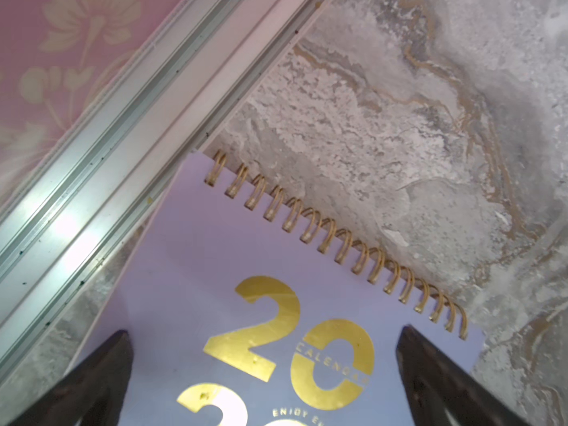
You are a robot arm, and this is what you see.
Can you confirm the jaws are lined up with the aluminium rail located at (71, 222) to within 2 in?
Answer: No.
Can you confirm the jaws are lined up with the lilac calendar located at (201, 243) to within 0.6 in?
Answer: No.
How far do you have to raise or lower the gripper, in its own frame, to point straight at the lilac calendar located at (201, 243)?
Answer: Up: 1.0 in.
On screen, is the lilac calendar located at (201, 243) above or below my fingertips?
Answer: Above.
